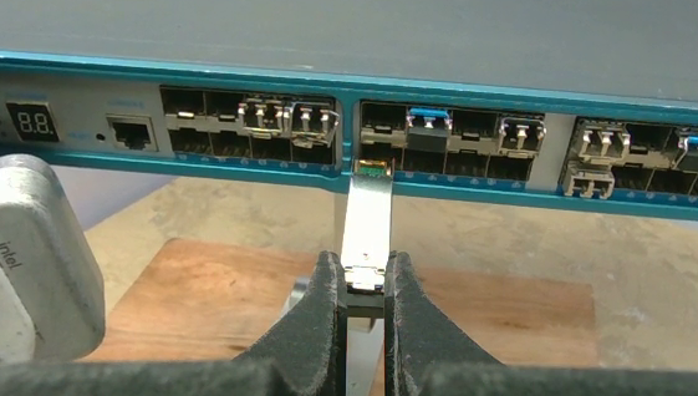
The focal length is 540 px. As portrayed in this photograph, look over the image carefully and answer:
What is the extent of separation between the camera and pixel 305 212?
630 mm

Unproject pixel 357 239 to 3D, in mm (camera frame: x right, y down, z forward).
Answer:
(3, 11, 145)

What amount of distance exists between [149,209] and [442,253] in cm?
36.6

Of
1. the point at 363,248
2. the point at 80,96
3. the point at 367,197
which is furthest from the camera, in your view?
the point at 80,96

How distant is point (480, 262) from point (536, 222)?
0.087 m

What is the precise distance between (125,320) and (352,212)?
1.403 feet

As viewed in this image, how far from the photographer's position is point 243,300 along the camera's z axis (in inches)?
20.28

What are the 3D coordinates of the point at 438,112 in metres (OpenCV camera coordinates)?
(0.027, -0.026, 0.164)

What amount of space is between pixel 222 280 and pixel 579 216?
0.378 meters

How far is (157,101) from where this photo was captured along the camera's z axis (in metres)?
0.180

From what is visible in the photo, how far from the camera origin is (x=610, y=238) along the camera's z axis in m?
0.534

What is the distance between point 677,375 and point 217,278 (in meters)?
0.536

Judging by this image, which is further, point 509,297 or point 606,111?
point 509,297

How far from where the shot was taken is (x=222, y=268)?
1.819 ft

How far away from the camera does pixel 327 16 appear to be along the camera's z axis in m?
0.211

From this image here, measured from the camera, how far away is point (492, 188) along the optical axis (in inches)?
7.18

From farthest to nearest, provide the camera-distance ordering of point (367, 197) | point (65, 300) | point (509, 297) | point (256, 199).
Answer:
point (256, 199) > point (509, 297) > point (367, 197) > point (65, 300)

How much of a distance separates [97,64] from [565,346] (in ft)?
1.294

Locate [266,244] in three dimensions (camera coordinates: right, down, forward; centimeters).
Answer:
(-8.9, 5.1, 59.4)

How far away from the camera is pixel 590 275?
496 millimetres

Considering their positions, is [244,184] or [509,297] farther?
[244,184]

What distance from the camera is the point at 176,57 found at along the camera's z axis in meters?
0.175

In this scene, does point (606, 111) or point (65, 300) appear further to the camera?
point (606, 111)
